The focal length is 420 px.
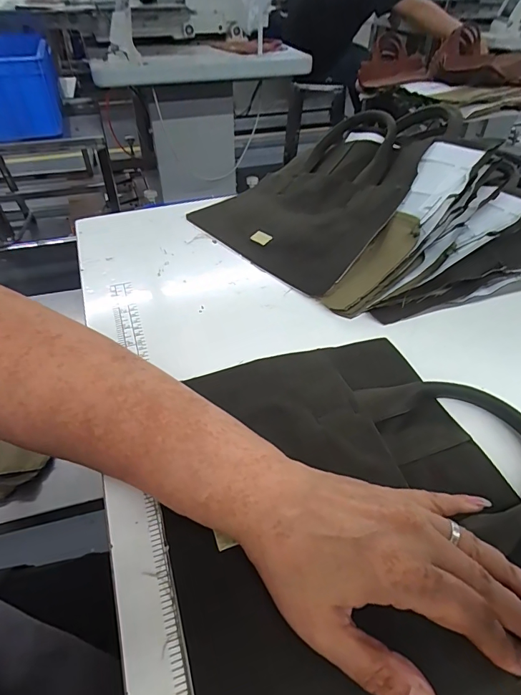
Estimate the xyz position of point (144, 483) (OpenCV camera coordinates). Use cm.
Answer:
(-6.6, 7.8, 23.7)

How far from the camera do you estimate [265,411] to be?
1.032ft

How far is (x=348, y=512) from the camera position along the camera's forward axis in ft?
0.709

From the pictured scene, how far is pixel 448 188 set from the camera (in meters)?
0.406

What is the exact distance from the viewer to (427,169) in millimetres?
441

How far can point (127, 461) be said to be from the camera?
0.235 metres

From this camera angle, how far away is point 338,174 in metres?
0.521

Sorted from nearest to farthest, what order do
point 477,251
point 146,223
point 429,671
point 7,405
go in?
point 429,671 → point 7,405 → point 477,251 → point 146,223

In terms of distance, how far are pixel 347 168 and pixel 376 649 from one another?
19.47 inches

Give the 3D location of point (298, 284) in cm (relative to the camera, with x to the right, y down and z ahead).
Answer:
(4.0, -6.7, 43.9)

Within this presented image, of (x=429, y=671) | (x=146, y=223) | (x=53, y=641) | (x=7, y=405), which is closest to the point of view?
(x=429, y=671)

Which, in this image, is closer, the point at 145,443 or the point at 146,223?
the point at 145,443

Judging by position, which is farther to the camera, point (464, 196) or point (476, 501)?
point (464, 196)

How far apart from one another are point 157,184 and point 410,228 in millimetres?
2168

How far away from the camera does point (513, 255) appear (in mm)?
406

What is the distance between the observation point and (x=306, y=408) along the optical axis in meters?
0.315

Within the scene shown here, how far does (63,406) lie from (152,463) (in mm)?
62

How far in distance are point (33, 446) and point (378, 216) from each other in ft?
1.259

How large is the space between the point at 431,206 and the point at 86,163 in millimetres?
2417

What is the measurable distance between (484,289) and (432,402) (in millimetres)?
159

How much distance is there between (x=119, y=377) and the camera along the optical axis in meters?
0.247

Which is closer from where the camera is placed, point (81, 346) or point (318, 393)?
point (81, 346)

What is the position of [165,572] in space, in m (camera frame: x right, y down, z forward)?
(-0.054, 0.129, 0.239)
